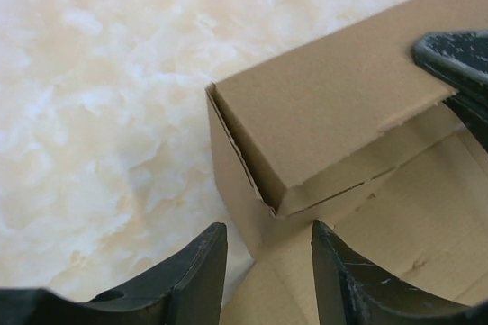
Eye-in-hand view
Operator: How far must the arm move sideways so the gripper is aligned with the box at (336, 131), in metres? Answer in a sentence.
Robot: The left/right gap between the gripper fingers and the box at (336, 131) measures 0.023 m to the right.
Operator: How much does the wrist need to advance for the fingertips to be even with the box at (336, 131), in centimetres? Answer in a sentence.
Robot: The box at (336, 131) lies ahead of the gripper tips, along the gripper axis, by 1.0 cm.
